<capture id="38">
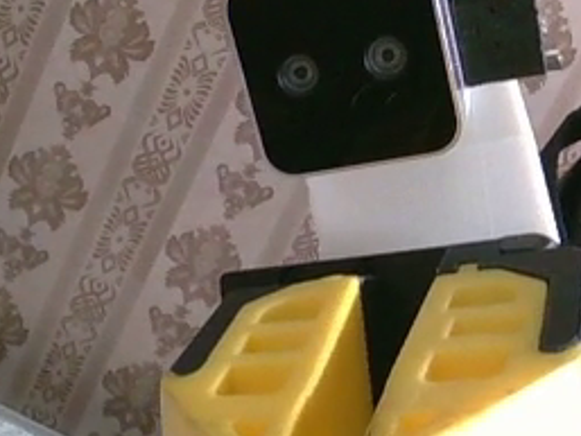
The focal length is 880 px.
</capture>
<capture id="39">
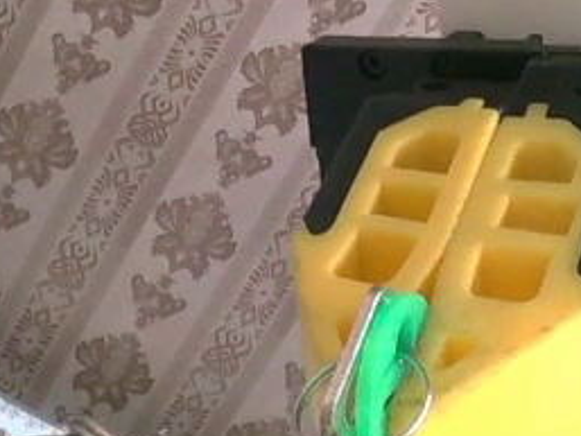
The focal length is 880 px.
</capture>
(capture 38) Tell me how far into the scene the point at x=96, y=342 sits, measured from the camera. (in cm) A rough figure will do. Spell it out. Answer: seventy-four centimetres
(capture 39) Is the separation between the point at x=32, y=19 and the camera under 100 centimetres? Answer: yep
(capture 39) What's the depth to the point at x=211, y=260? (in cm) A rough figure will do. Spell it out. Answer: seventy centimetres
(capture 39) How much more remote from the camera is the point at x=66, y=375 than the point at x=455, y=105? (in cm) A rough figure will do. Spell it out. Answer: fifty-seven centimetres
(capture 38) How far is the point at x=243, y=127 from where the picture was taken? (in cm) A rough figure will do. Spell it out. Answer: sixty-eight centimetres
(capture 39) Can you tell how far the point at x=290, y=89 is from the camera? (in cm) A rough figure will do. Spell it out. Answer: sixty-six centimetres
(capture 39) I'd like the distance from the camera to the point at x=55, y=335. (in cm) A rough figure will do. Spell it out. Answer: seventy-two centimetres
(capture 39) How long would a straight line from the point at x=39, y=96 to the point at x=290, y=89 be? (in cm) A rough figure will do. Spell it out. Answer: nineteen centimetres
